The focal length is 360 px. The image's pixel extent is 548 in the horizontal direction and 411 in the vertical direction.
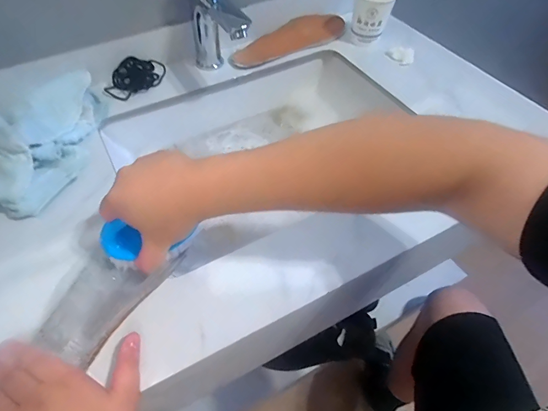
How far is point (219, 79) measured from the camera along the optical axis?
0.613m

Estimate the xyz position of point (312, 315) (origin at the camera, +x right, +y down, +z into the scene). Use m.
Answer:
(0.053, 0.156, 0.517)

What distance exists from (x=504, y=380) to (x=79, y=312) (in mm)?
684

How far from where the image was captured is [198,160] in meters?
0.316

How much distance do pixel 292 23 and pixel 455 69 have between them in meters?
0.296

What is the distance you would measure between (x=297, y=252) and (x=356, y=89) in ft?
1.240

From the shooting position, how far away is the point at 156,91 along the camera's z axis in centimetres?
58.5

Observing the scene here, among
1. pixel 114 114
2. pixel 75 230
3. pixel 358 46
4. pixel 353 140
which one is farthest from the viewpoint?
pixel 358 46

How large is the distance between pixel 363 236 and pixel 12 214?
41.8 cm

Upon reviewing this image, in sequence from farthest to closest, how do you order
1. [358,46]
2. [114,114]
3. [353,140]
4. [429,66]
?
[358,46] → [429,66] → [114,114] → [353,140]

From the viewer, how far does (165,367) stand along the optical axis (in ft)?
1.090

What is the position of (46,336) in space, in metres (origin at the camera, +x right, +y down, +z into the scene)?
(-0.218, 0.126, 0.331)

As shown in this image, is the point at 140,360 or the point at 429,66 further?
the point at 429,66

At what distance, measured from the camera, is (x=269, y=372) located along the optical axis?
70.7 centimetres

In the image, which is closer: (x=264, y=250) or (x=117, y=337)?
(x=117, y=337)

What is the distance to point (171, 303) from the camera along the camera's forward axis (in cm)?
36.7

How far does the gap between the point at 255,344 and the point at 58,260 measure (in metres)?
0.273

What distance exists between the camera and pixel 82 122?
0.496 meters

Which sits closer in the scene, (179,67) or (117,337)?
(117,337)

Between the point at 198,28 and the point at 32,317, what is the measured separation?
476 mm

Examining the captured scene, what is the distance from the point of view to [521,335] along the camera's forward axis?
647 mm

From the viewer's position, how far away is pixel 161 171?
31.9cm

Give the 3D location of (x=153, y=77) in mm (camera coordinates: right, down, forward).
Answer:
(-205, -217, 596)
